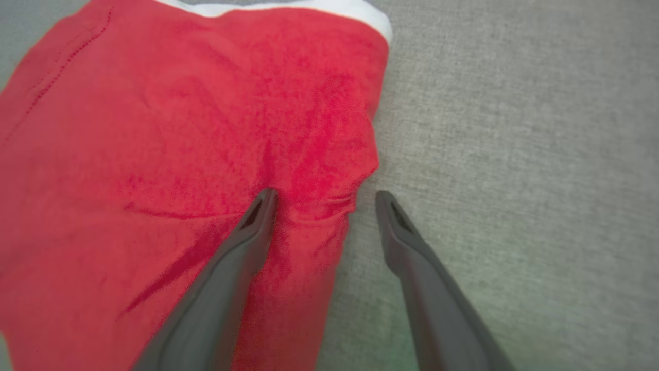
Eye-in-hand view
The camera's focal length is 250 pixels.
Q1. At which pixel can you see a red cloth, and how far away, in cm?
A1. [179, 154], 12.2cm

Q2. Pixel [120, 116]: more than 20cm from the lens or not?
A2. No.

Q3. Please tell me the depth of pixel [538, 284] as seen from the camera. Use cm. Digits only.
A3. 8.6

